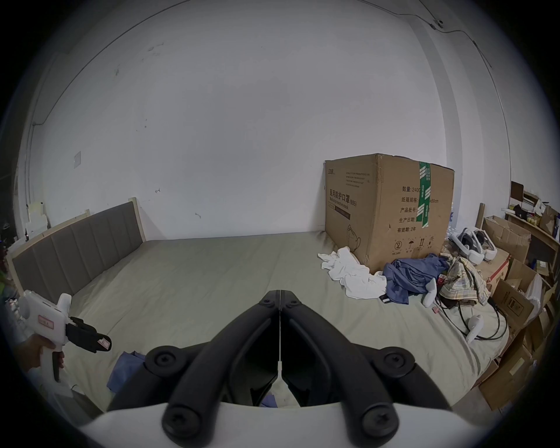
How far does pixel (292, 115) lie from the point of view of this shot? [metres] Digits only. 0.955
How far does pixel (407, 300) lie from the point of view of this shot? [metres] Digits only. 0.438
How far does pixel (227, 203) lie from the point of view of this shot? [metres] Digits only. 1.117
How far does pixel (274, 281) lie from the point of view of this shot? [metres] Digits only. 0.649
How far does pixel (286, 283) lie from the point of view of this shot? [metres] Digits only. 0.633
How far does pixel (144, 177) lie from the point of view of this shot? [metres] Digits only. 1.006
